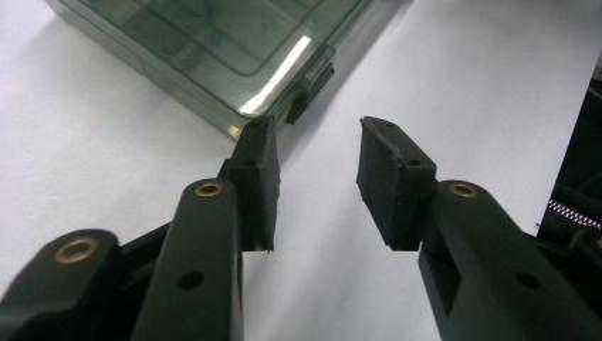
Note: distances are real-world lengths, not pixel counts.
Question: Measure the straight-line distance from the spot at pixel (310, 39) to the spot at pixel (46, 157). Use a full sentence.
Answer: The 3D distance between the spot at pixel (310, 39) and the spot at pixel (46, 157) comes to 129 mm.

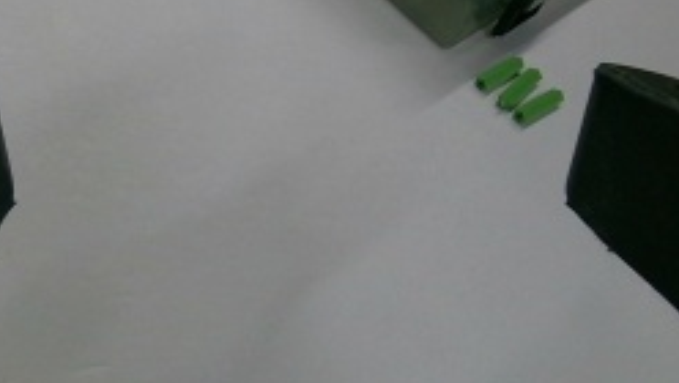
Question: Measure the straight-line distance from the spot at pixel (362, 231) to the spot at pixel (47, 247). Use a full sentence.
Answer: The 3D distance between the spot at pixel (362, 231) and the spot at pixel (47, 247) comes to 105 mm.

